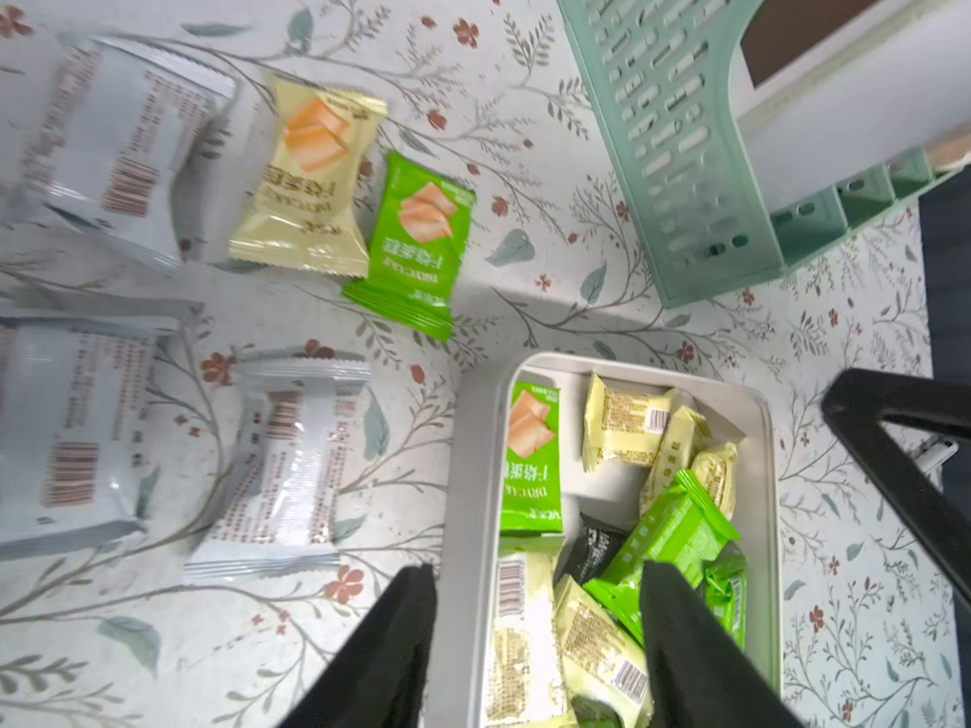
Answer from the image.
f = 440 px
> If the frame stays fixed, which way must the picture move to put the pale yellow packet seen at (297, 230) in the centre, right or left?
right
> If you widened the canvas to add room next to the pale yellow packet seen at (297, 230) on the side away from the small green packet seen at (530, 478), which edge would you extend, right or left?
left
